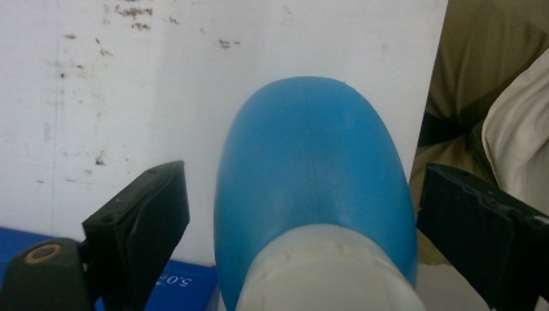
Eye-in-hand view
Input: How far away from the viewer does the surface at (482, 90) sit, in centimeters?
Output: 33.9 cm.
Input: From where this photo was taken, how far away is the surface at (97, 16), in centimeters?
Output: 22.4 cm.
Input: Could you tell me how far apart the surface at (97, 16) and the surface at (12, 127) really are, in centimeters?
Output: 12.2 cm.
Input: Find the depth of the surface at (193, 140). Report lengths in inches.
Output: 9.2 in.
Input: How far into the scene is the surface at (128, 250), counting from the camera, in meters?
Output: 0.066 m.
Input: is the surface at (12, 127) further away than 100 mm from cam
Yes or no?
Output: Yes.
